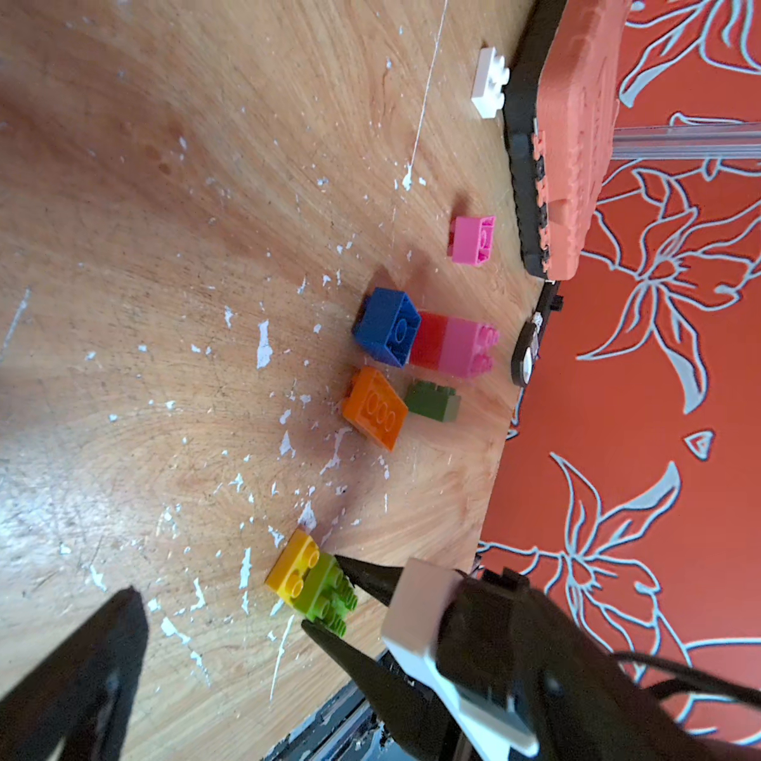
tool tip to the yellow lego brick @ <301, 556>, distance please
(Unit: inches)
about 5.8 in

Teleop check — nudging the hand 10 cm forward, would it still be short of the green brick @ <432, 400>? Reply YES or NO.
YES

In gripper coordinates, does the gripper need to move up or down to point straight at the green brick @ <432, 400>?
down

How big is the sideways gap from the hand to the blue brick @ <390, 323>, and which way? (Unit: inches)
right by 1.3 in

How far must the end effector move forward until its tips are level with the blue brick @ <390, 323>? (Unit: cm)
about 14.9 cm

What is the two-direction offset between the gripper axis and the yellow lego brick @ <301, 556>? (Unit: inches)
left by 0.6 in, down by 4.1 in

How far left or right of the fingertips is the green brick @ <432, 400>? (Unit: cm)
right by 7.7 cm

